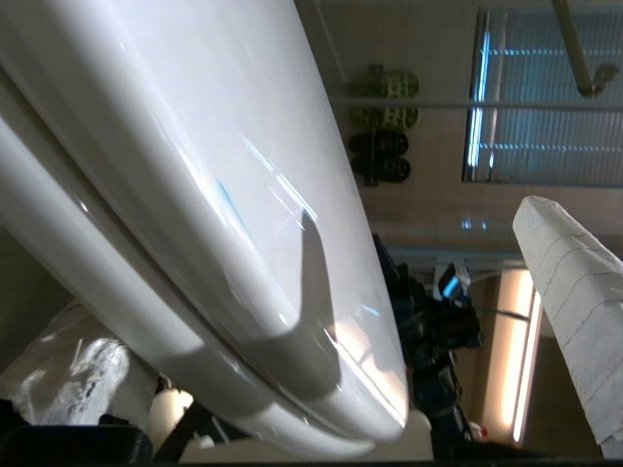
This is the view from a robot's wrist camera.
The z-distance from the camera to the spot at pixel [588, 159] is 1.52 m.
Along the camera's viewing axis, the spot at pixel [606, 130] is 1.49 m out.
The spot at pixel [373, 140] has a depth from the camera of 1.60 m.
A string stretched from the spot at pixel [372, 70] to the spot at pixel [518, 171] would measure 0.66 m.
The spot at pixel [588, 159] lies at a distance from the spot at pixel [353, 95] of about 0.88 m.
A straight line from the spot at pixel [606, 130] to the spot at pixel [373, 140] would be 0.83 m long.
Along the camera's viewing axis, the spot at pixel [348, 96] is 1.60 m out.
